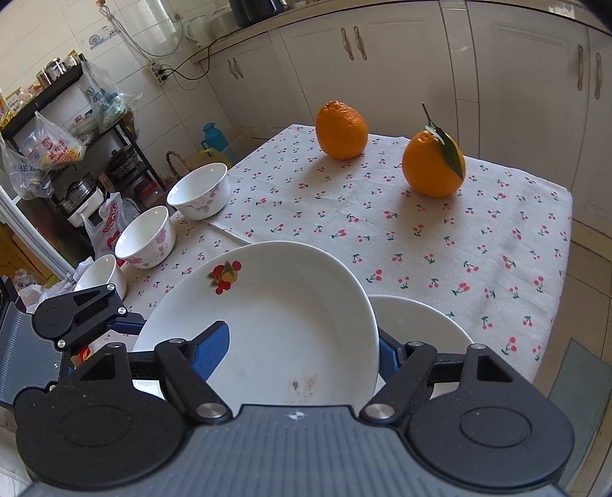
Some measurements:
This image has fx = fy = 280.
> What's the camera-distance offset of pixel (368,88) beyond pixel (332,392)? Round it. Reply in plain English.
Pixel (368,88) is farther from the camera than pixel (332,392) by 82 cm.
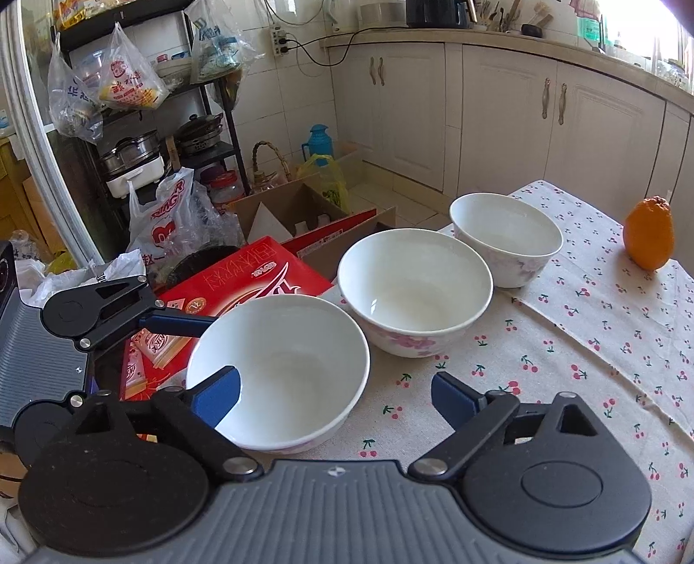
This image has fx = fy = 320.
> What's the camera-distance offset of pixel (434,73) beyond pixel (190,362)? Round it. Reply in plain English.
Pixel (434,73) is farther from the camera than pixel (190,362) by 83 cm.
